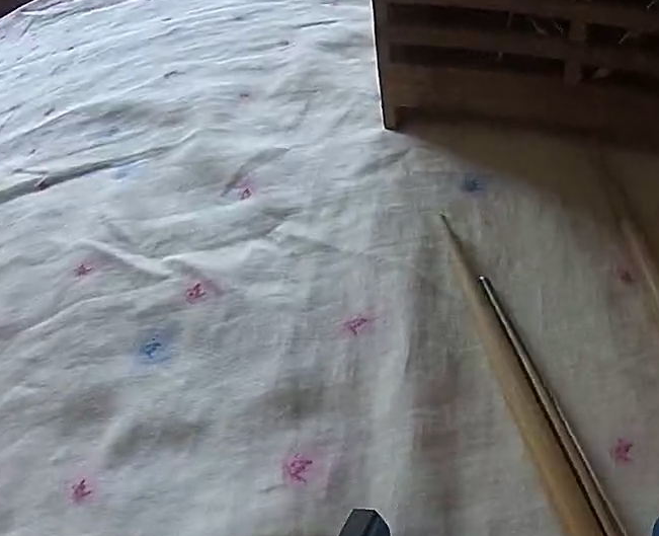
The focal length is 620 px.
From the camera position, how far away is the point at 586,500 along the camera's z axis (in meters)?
0.128

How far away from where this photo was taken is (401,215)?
210 mm

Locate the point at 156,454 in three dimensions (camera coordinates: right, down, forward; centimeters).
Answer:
(-4.8, 4.6, 15.9)

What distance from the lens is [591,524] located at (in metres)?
0.123

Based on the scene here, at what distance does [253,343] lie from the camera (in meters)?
0.180

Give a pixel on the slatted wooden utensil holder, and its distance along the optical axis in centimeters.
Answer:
(593, 9), 19.0 centimeters

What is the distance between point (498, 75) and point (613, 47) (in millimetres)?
44

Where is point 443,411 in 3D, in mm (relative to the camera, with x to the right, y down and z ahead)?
(28, 36, 153)

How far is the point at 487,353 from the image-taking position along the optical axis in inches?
6.44

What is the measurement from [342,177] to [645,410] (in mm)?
134

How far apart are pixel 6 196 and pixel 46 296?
91 millimetres

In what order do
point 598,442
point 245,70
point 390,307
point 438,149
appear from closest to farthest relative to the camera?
point 598,442 < point 390,307 < point 438,149 < point 245,70

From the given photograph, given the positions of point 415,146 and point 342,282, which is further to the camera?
point 415,146

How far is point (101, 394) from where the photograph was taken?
0.579 ft

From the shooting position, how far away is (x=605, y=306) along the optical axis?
16.9 centimetres

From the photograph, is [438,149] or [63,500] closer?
[63,500]

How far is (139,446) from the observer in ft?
0.529

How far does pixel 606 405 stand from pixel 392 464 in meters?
0.057
